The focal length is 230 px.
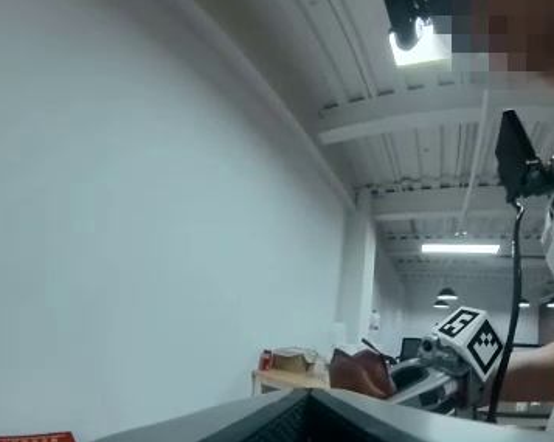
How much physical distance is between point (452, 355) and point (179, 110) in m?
1.167

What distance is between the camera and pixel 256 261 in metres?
1.231

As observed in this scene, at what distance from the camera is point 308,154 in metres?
1.788

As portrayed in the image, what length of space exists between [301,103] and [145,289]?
4.497 feet

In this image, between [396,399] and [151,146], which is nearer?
[396,399]

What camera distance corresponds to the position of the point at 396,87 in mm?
1386

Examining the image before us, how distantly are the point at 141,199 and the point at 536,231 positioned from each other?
3774mm

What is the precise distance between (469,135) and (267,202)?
163.6 cm

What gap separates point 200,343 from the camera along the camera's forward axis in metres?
0.879

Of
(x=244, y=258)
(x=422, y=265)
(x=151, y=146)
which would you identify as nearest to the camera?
(x=151, y=146)

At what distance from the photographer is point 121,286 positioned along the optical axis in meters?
0.711

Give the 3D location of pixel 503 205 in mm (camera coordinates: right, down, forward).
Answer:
(2098, -283, 1646)

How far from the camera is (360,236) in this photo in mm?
2183

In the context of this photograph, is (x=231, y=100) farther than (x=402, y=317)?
No

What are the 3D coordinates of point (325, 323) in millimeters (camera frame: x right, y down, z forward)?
(387, 842, 1775)

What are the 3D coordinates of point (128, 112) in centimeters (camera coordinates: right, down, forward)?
(-53.9, -41.0, 80.6)

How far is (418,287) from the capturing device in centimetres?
309.3

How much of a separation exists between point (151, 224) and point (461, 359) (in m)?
0.947

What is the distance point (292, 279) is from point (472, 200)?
1.910 meters

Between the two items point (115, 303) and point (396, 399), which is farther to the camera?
point (115, 303)

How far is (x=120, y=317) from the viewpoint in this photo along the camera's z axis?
2.228ft

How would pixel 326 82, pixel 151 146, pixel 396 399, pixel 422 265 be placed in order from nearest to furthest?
pixel 396 399
pixel 151 146
pixel 326 82
pixel 422 265

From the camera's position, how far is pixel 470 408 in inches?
6.66
